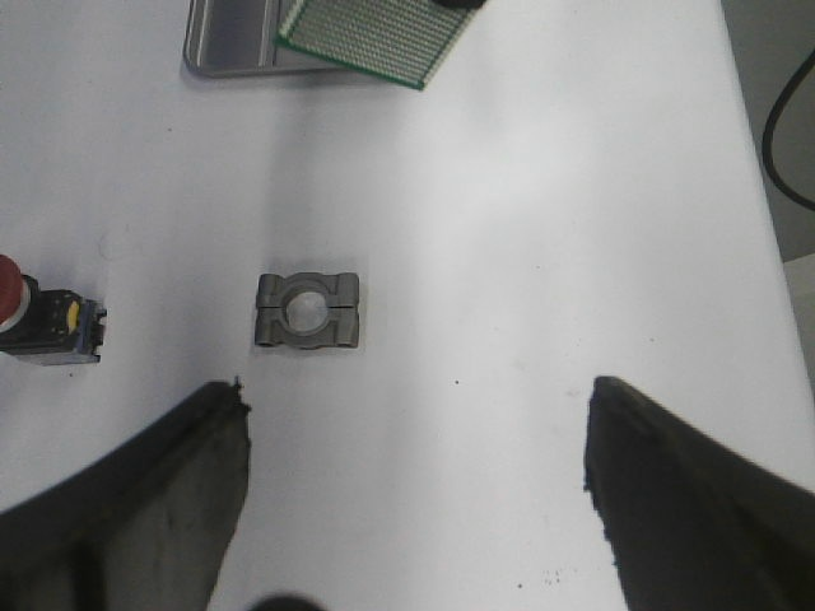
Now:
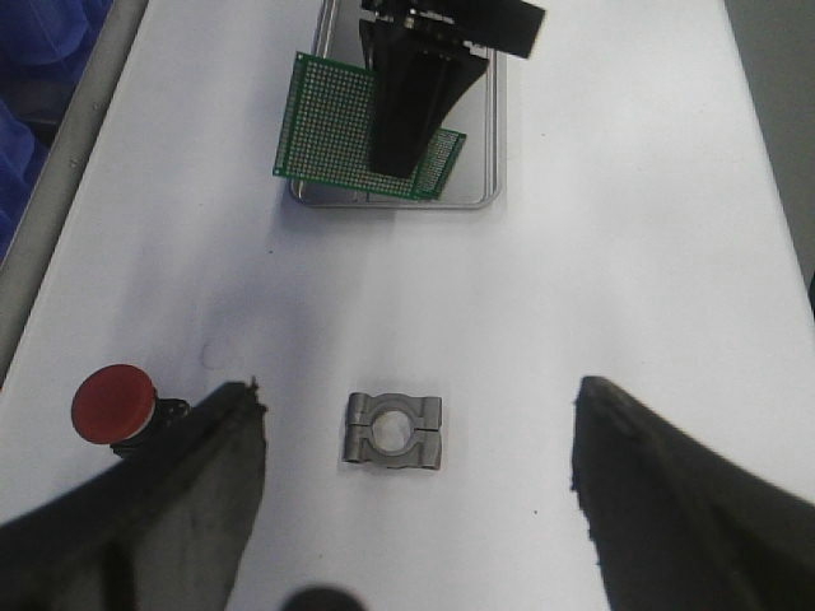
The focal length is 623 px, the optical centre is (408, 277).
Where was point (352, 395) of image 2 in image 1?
[261, 277]
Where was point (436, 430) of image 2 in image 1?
[351, 307]
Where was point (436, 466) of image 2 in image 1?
[352, 344]
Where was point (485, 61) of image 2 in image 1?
out of view
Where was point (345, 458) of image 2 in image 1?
[257, 342]
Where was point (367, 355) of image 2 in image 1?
[278, 235]
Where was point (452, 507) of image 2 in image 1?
[371, 384]
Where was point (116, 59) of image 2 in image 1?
out of view
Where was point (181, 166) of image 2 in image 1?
[66, 39]
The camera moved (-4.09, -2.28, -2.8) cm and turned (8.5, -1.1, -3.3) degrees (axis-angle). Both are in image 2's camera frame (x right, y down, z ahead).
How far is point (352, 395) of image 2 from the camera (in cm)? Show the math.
Match in image 1: (261, 277)
Lens distortion: small
Without the rotation = (261, 277) rotated by (-8.5, 1.1, 3.3) degrees = (270, 362)
Disparity in x = 270 − 352 = -82 px
Pixels from centre = 270 − 408 = -138 px
Depth = (focal length × move right − pixels from centre × move ahead) ÷ disparity = (623 × (-4.09) − (-138) × (-2.8)) ÷ (-82) = (-2548.07 − 386.4) ÷ (-82) = -2934.47 ÷ (-82) = 35.8 cm
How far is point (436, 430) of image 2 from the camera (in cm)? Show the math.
Match in image 1: (351, 307)
Lens distortion: small
Without the rotation = (351, 307) rotated by (-8.5, 1.1, 3.3) degrees = (358, 398)
Disparity in x = 358 − 436 = -78 px
Pixels from centre = 358 − 408 = -50 px
Depth = (focal length × move right − pixels from centre × move ahead) ÷ disparity = (623 × (-4.09) − (-50) × (-2.8)) ÷ (-78) = (-2548.07 − 140) ÷ (-78) = -2688.07 ÷ (-78) = 34.5 cm
